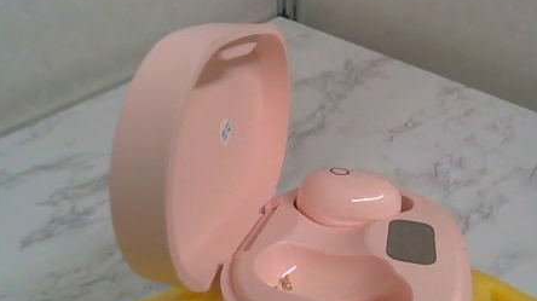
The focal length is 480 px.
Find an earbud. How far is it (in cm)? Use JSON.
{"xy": [345, 196], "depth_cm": 9.3}
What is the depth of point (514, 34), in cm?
71.6
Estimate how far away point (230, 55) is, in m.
0.081
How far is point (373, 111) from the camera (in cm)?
64.1
